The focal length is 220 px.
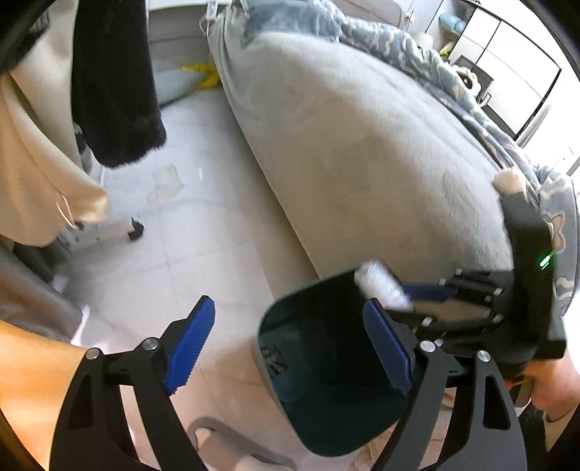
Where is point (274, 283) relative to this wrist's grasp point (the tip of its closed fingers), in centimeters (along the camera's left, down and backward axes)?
(3.4, 7.3, -41.8)

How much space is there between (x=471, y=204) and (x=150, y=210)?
0.714 m

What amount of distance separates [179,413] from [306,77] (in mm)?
777

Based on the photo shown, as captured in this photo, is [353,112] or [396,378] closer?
[396,378]

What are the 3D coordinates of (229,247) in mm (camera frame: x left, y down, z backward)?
(152, 19, -563)

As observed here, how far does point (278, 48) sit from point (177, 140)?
1.655ft

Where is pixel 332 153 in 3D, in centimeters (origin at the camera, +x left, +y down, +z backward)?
(-7.6, -14.9, -35.6)

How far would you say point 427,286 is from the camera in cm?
18.2

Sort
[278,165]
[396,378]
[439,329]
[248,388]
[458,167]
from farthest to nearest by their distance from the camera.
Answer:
[278,165] → [248,388] → [458,167] → [439,329] → [396,378]

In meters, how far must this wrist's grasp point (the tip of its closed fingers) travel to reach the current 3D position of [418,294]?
0.140

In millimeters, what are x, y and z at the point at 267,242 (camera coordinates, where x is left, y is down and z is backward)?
(56, 7, -600)

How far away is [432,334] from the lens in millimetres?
126

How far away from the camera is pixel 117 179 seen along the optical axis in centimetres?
56.7

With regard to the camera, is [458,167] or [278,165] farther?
[278,165]

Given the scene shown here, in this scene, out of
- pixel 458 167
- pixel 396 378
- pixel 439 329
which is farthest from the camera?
pixel 458 167

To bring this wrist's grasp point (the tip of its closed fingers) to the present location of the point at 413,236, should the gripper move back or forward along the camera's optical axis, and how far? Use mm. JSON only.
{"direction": "forward", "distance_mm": 127}

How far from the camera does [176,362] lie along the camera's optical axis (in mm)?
65

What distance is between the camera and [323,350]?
461 millimetres

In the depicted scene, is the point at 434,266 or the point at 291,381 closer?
the point at 434,266

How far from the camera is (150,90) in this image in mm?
220

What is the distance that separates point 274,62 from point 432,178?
505 mm

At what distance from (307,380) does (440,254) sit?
37.8cm

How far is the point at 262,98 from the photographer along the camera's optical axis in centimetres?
52.5

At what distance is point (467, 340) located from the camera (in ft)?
0.336

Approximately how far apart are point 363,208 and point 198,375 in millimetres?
469

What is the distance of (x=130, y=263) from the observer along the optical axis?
46.4cm

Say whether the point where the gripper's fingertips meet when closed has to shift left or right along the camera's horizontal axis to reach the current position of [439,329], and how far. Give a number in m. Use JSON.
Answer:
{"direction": "right", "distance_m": 0.109}
